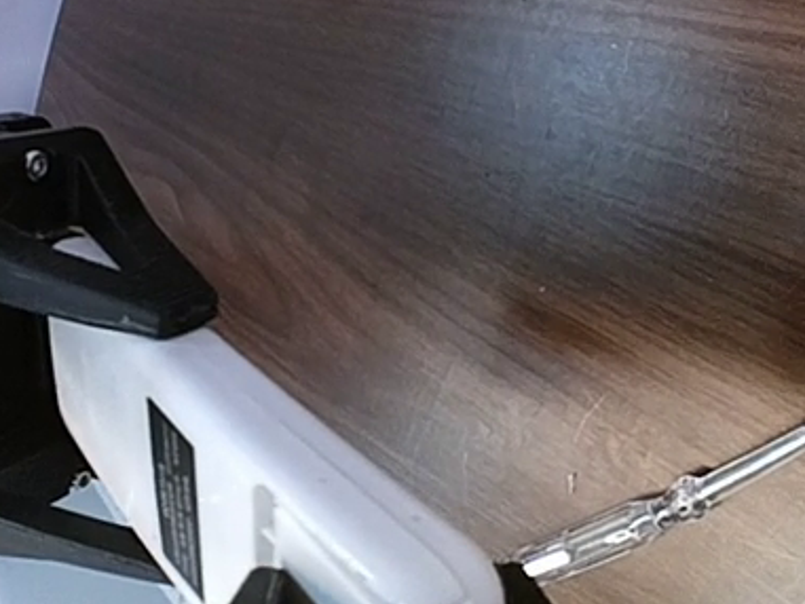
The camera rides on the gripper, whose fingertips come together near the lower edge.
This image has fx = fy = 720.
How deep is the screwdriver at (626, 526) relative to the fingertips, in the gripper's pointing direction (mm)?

Around 78mm forward.

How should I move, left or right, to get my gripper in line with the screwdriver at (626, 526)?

Right!

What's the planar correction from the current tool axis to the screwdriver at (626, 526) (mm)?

Shift 74mm right and 78mm down.

